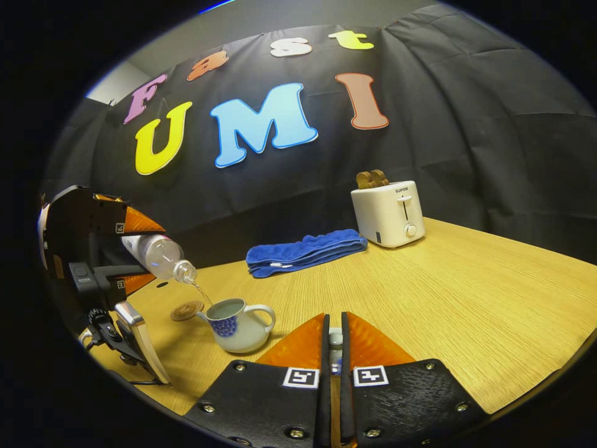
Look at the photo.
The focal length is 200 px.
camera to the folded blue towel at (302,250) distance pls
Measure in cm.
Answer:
55.3 centimetres
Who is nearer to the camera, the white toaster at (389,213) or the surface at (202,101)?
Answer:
the white toaster at (389,213)
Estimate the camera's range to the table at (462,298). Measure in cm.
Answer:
16.9 centimetres
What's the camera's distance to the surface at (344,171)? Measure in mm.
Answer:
658 millimetres
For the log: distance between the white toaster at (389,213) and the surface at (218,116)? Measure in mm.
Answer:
732 millimetres
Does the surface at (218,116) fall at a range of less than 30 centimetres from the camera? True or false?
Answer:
false
